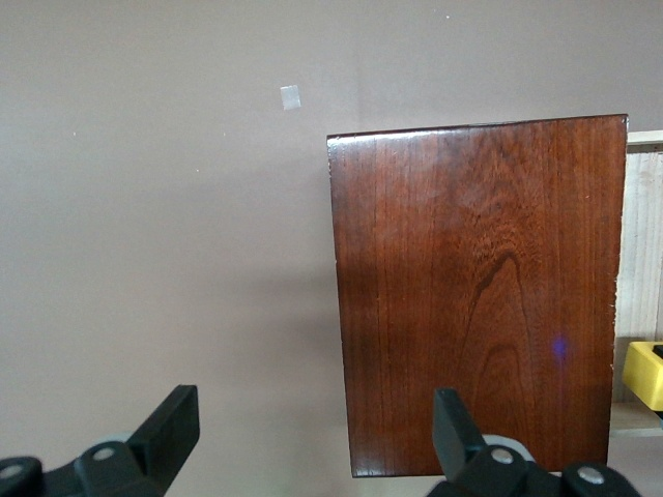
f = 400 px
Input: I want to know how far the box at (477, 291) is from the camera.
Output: Around 37.0 cm.
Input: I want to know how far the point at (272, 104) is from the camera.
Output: Around 54.8 cm.
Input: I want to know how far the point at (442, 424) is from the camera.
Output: Around 13.3 cm.
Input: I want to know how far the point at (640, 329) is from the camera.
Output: Around 46.1 cm.
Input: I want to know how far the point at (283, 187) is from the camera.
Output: Around 56.9 cm.
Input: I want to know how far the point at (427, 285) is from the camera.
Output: Around 37.1 cm.
